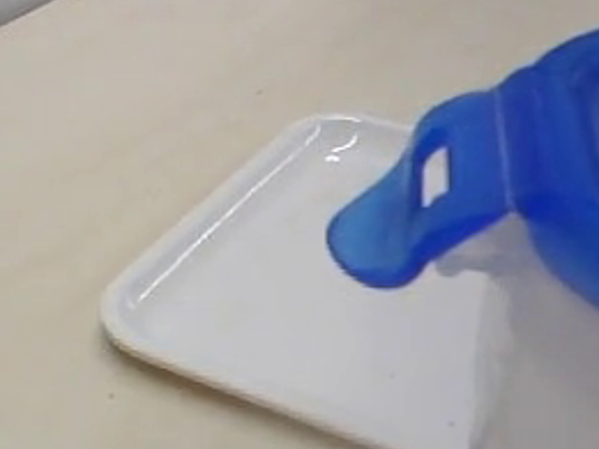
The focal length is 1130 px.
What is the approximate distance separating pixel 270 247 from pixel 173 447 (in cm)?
11.5

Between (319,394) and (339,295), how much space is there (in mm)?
56

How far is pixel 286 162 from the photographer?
490 millimetres

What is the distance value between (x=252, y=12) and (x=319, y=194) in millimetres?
206

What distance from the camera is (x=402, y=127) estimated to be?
51.7 centimetres

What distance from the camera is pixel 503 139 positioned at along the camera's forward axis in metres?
0.15

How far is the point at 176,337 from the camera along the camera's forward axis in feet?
1.26

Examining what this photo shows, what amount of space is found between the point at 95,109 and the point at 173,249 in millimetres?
141

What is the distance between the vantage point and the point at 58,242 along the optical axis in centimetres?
43.5

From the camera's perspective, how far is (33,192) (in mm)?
467

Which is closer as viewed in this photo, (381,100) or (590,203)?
(590,203)

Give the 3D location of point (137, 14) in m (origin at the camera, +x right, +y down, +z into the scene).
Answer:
(-0.091, -0.117, 0.638)

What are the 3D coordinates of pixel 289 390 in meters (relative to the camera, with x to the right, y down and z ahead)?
(-0.003, 0.053, 0.358)

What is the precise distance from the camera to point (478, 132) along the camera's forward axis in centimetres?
15.7

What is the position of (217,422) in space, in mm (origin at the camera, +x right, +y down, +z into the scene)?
(-25, 62, 349)

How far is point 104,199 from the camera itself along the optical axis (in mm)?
464

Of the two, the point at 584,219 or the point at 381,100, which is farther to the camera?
the point at 381,100

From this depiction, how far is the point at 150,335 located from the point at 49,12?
0.31 meters

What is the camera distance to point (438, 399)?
36.3 cm

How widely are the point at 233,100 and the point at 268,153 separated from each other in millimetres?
64
